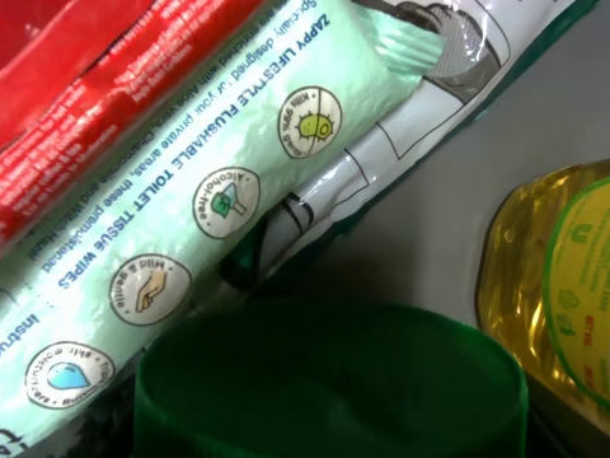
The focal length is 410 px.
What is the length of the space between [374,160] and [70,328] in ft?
0.206

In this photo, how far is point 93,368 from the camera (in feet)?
0.217

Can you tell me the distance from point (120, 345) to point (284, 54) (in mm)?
52

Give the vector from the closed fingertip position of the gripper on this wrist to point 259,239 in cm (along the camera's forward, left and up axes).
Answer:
(-1.2, 1.4, 3.2)

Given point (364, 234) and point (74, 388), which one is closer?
point (74, 388)

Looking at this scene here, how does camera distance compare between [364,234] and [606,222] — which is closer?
[606,222]

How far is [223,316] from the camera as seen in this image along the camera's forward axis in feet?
0.290

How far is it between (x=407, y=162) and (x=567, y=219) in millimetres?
38

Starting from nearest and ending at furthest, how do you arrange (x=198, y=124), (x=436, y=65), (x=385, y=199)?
(x=198, y=124), (x=436, y=65), (x=385, y=199)

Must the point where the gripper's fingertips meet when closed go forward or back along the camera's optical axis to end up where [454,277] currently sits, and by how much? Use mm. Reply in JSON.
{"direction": "forward", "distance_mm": 19}

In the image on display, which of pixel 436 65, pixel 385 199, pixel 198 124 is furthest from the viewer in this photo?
pixel 385 199

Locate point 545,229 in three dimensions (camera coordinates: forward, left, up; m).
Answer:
(0.094, -0.057, 0.000)

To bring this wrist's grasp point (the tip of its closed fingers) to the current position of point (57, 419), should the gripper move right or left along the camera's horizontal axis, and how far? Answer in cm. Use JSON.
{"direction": "left", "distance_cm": 4.5}

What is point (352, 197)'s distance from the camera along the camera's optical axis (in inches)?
3.51

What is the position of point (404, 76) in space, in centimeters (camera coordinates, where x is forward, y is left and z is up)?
(7.5, -1.9, 2.8)

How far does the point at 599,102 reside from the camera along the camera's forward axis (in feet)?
0.372

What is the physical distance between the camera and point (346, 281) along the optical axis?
109mm

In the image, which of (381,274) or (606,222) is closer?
(606,222)

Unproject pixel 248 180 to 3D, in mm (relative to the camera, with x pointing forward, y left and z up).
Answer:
(65, 9, 8)

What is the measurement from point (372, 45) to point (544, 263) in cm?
6.2

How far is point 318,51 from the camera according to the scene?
0.064m

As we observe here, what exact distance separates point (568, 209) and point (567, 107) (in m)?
0.040

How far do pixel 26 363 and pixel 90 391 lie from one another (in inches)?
0.42

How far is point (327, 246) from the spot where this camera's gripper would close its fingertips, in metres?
0.032

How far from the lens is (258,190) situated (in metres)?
0.067

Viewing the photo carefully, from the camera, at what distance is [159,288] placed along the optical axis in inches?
2.58

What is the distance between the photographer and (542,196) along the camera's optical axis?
0.101 metres
